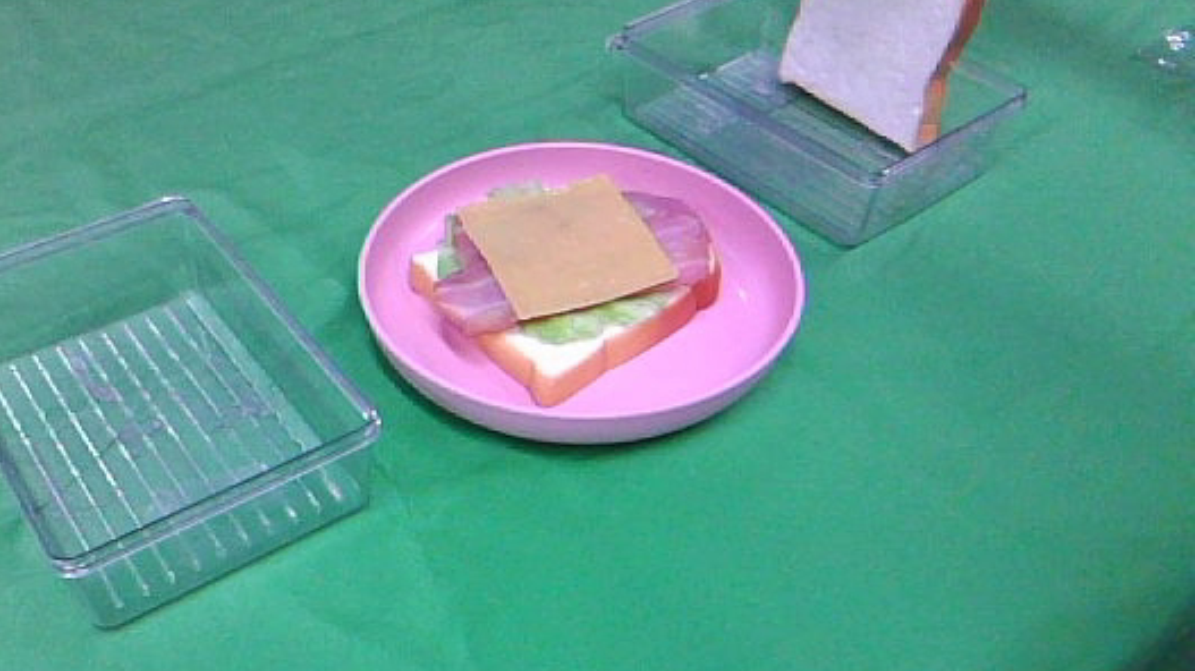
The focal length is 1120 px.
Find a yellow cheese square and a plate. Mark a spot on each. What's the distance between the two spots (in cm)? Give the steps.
Yellow cheese square: at (572, 248), depth: about 53.9 cm
Plate: at (679, 384), depth: about 51.9 cm
Offset across the image: about 8.2 cm
Depth offset = 53.9 - 51.9 = 2.0 cm
Total distance = sqrt(offset across the image^2 + depth offset^2) = sqrt(8.2^2 + 2.0^2) = 8.4 cm
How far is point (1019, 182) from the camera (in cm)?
63.2
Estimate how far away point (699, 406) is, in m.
0.479
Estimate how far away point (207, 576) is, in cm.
44.6
